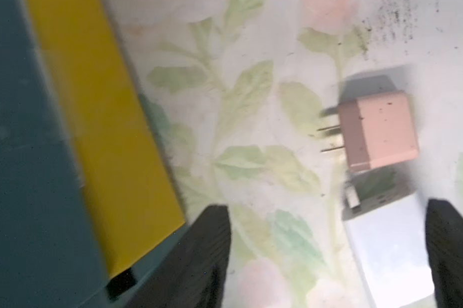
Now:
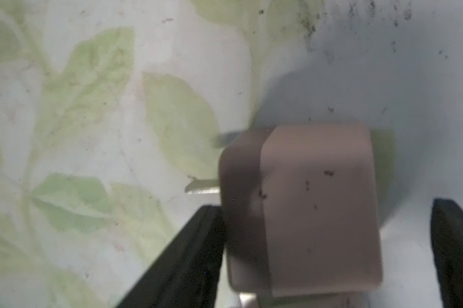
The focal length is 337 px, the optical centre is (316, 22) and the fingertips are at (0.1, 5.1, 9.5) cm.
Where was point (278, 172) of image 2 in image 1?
[366, 106]
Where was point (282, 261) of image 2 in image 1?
[373, 148]
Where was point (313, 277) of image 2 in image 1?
[387, 153]
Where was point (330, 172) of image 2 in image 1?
[390, 103]
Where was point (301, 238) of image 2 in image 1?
[380, 136]
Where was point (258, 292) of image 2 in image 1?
[364, 164]
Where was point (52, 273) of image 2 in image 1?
[229, 207]
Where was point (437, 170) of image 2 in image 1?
[436, 110]
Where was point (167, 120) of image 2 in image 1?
[294, 106]
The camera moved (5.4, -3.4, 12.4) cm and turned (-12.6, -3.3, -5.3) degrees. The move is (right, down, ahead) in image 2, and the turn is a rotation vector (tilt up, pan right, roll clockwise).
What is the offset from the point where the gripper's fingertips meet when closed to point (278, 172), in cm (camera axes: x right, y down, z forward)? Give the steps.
Same point in image 1: (366, 106)
Lens distortion: small
Without the rotation = (366, 106) rotated by (12.6, 3.3, 5.3) degrees = (380, 36)
Shift in y = 36 - 172 = -136 px
Pixels from centre = 36 - 22 = 14 px
Depth = (focal length * move down - pixels from centre * move ahead) / shift = (337 * (-3.4) - 14 * 12.4) / (-136) = (-1145.8 - 173.6) / (-136) = -1319.4 / (-136) = 9.7 cm
Right of the camera ~ -1.1 cm
Down from the camera ~ 4.0 cm
Offset = (right, down, depth) - fingertips = (-1.1, 4.0, 9.7) - (0.1, 5.1, 9.5) = (-1.2, -1.1, 0.2) cm
Between the fingers? maybe
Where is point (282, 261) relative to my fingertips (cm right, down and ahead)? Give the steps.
Same point in image 1: (373, 148)
Lens distortion: small
Without the rotation = (373, 148) rotated by (12.6, 3.3, 5.3) degrees = (381, 75)
Shift in y = 75 - 261 = -186 px
Pixels from centre = 75 - 22 = 53 px
Depth = (focal length * move down - pixels from centre * move ahead) / shift = (337 * (-3.4) - 53 * 12.4) / (-186) = (-1145.8 - 657.2) / (-186) = -1803 / (-186) = 9.7 cm
Right of the camera ~ -1.0 cm
Down from the camera ~ 6.5 cm
Offset = (right, down, depth) - fingertips = (-1.0, 6.5, 9.7) - (0.1, 5.1, 9.5) = (-1.1, 1.4, 0.2) cm
Between the fingers? maybe
